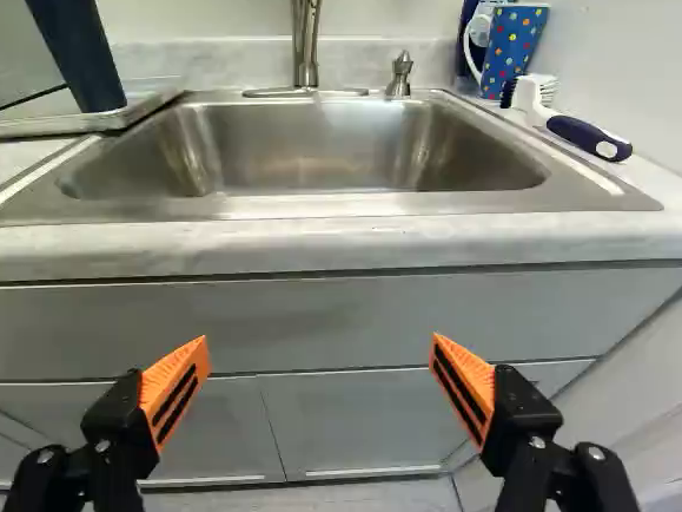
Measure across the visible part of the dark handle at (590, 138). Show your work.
Real size ≈ 11.1 cm
Endpoints: (549, 119), (629, 156)
Size in the image = √((629 - 549)² + (156 - 119)²) = 88 px
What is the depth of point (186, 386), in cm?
15.4
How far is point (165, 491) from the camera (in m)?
0.715
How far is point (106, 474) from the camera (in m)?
0.094
